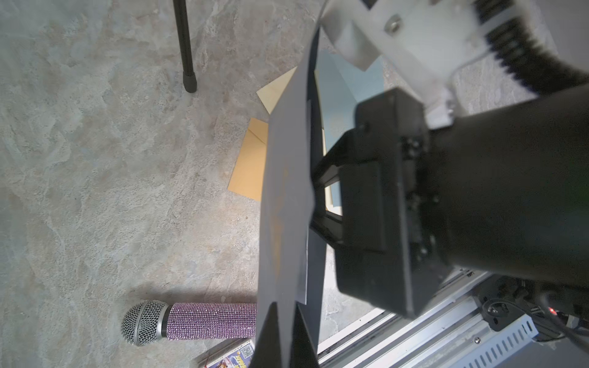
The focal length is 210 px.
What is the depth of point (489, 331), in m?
0.33
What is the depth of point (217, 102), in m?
0.30
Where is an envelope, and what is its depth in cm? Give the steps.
Position in the image: (246, 180)
Edges: (243, 195), (267, 123)
Apparent span = √((267 - 243)² + (195 - 123)²) = 76 px
Actual span ≈ 10.6 cm
Distance = focal length · actual span / apparent span = 210 · 10.6 / 76 = 29.3 cm
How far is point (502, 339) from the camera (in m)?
0.33
